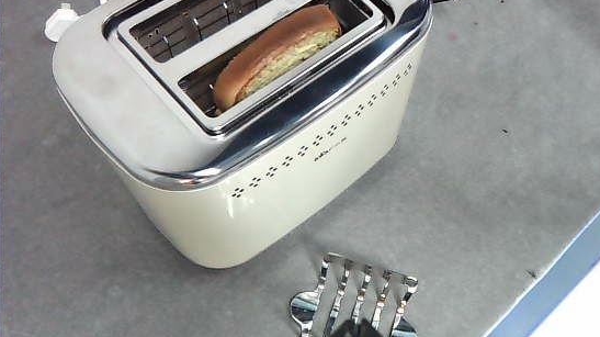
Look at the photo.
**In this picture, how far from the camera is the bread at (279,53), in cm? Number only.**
31.1

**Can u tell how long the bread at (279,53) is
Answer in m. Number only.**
0.099

